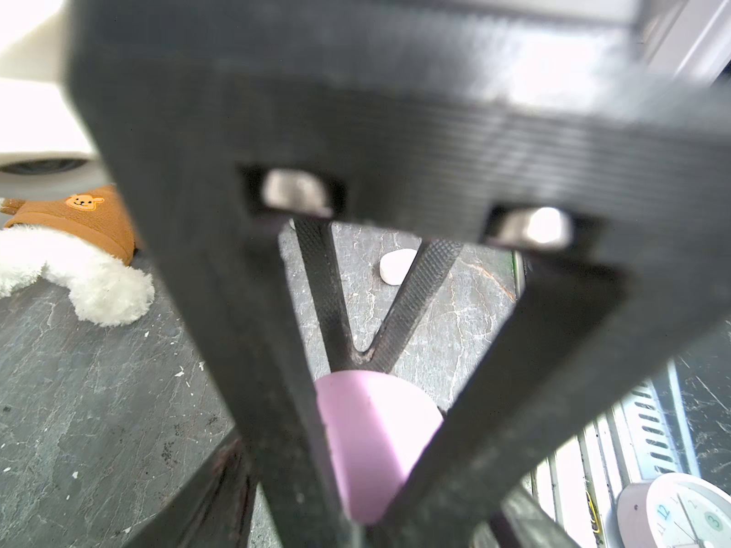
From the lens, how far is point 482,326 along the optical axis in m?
0.387

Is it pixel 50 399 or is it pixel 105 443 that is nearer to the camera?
pixel 105 443

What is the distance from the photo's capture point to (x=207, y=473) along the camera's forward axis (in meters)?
0.068

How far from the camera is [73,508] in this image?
27.0 cm

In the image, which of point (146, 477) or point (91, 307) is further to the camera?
point (91, 307)

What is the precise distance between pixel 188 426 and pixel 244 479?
0.984 ft

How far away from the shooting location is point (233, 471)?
0.240 feet

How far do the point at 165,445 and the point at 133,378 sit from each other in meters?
0.088

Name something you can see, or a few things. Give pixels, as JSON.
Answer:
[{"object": "white pebble-shaped case", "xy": [397, 265]}]

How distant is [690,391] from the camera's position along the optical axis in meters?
0.344

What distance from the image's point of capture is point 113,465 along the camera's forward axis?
0.953 ft

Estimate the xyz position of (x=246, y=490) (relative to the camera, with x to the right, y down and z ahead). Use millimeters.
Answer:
(-29, 48, 74)

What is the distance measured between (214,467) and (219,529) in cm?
1.1

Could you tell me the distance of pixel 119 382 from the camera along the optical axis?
336mm

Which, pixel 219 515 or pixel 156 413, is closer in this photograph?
pixel 219 515

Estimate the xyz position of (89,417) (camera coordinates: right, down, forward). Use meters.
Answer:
(-0.290, 0.140, 0.314)

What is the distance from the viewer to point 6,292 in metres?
0.309

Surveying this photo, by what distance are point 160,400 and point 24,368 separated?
0.582 ft
